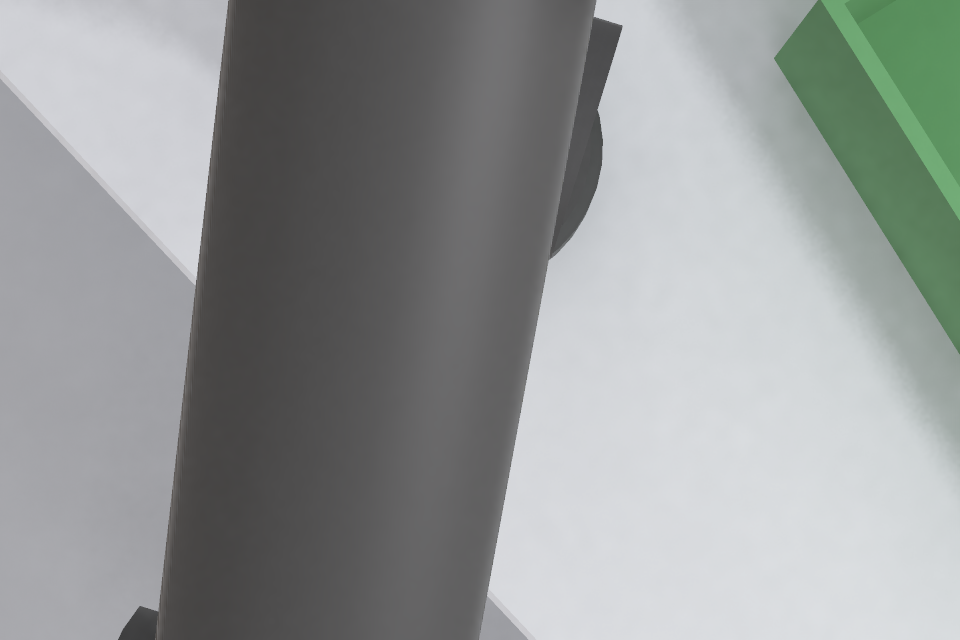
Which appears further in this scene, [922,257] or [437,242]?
[922,257]

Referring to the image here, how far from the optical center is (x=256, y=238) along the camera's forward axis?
378 mm

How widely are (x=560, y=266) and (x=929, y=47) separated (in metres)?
0.14

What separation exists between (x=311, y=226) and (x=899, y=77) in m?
0.54

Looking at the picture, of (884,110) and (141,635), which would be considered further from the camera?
(884,110)

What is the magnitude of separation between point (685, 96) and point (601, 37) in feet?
0.55

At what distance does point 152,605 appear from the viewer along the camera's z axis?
5.432 feet

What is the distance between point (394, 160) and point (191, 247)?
52.0 cm

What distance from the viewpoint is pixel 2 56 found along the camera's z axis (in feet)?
2.89

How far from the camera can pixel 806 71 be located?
0.84 meters

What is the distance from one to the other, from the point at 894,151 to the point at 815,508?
0.14 metres

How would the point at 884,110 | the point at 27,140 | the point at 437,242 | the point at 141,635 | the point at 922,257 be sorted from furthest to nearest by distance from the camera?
the point at 27,140, the point at 922,257, the point at 884,110, the point at 141,635, the point at 437,242

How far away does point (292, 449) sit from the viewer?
1.273 ft

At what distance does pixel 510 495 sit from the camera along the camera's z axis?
87.5cm

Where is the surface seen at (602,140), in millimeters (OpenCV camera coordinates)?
(39, -57, 849)

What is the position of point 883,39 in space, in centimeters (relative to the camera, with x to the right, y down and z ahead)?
(13.3, -9.3, 87.8)

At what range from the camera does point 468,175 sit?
369mm

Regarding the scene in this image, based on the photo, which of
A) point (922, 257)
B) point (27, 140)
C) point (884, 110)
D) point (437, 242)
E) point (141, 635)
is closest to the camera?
point (437, 242)

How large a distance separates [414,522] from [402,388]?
0.02 meters

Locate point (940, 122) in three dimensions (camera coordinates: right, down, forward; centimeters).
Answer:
(15.2, -6.5, 87.7)

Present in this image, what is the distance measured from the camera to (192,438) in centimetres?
40.3

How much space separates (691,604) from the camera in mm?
873

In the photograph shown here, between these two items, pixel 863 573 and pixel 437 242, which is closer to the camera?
pixel 437 242
